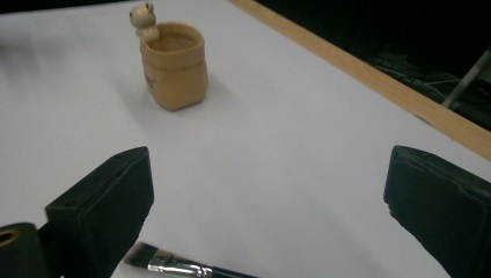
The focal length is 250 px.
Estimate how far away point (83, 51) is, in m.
0.387
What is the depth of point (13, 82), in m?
0.320
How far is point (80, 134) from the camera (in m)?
0.269
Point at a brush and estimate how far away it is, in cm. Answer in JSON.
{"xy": [174, 264], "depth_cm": 18.2}
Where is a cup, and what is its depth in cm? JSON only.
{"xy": [174, 65], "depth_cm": 26.2}
